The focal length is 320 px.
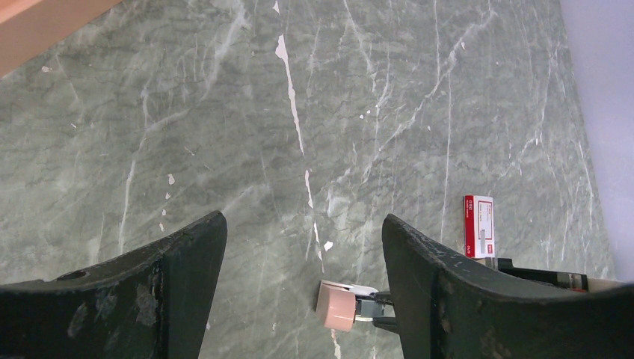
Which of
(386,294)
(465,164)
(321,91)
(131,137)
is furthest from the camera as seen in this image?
(465,164)

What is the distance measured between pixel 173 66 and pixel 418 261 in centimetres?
20.2

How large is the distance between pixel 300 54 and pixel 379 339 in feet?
0.830

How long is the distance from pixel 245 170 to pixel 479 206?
264 mm

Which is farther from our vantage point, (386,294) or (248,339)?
(386,294)

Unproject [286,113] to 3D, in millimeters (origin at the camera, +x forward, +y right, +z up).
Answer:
(258, -24, 55)

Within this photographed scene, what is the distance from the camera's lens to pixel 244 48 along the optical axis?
24.6 centimetres

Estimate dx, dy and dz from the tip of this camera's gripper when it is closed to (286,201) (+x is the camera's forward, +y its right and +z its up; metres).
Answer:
(0.099, -0.017, 0.002)

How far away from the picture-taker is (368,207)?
0.290 meters

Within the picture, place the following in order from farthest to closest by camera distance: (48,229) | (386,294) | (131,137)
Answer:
(386,294) > (131,137) > (48,229)

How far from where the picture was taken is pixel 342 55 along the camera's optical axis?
0.296 metres

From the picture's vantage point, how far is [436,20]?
38.1 cm

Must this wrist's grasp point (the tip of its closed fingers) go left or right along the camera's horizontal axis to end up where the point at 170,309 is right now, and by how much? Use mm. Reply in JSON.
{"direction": "left", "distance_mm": 36}

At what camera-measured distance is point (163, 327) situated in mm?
88

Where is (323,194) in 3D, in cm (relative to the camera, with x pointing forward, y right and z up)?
(26.7, 0.6, -1.0)

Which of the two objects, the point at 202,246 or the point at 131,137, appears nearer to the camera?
the point at 202,246

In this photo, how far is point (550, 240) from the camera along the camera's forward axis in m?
0.460

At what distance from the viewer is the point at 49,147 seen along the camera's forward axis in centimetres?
17.7

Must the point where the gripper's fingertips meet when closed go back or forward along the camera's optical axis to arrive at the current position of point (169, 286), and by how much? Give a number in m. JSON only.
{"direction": "back", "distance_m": 0.057}

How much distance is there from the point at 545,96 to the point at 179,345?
0.609 metres

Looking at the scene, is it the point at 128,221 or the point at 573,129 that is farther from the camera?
the point at 573,129

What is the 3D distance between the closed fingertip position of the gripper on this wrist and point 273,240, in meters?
0.097

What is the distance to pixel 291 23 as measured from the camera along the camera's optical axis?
0.890 ft

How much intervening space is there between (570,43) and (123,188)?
75.9cm

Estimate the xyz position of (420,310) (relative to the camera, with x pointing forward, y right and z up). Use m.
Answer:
(0.094, 0.031, -0.038)

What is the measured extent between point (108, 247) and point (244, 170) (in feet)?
0.314

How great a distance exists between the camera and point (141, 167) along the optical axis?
7.84 inches
